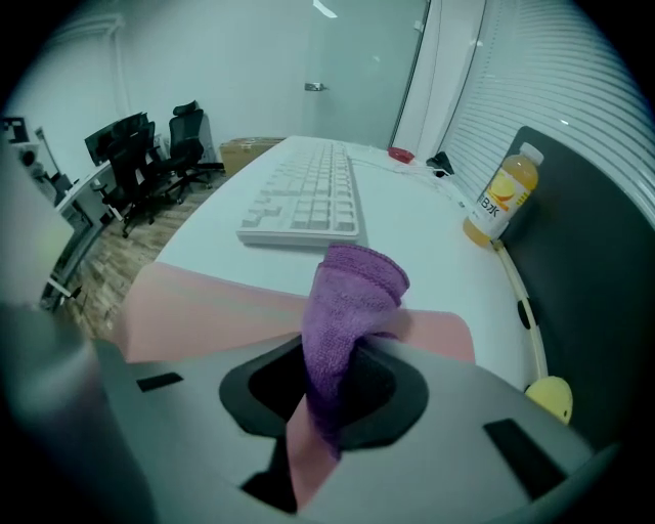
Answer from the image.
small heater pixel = not found
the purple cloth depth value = 9 cm
